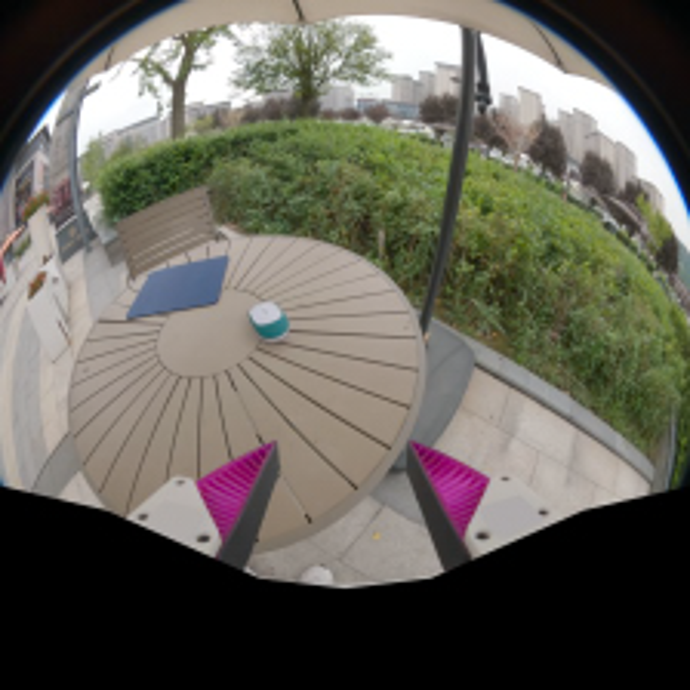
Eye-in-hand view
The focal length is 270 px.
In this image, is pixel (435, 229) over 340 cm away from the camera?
no

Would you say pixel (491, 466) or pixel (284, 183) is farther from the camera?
pixel (284, 183)

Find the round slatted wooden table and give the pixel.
(217, 386)

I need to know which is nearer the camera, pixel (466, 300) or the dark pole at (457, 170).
the dark pole at (457, 170)

